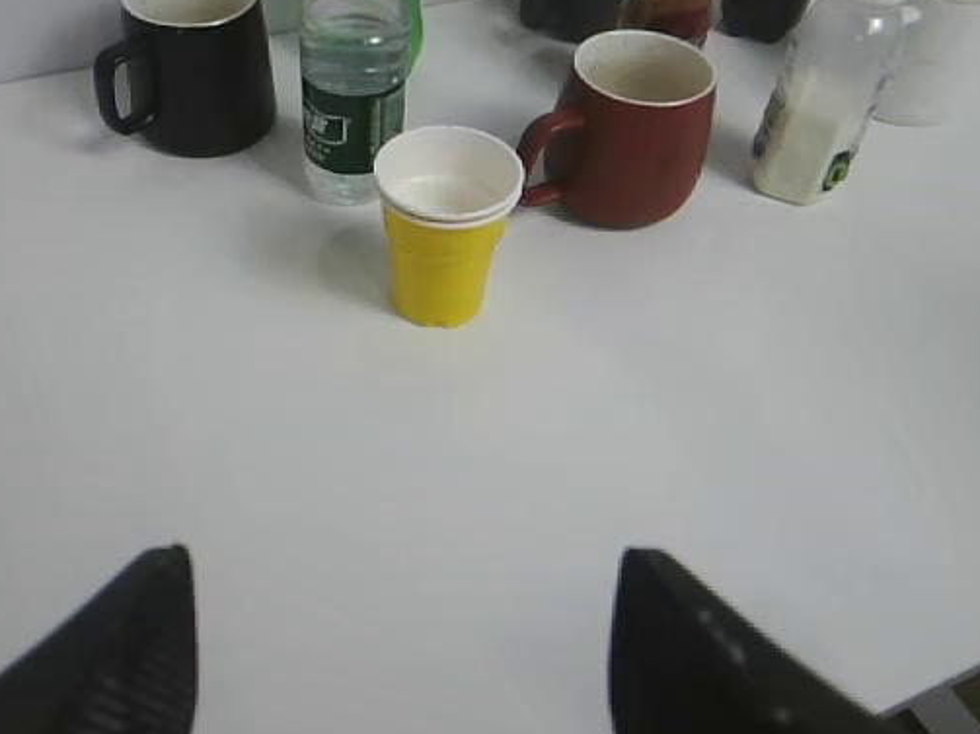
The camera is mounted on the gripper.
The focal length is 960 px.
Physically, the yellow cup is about 9.8 cm in length.
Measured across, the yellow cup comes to 5.8 cm.
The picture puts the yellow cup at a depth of 43.4 cm.
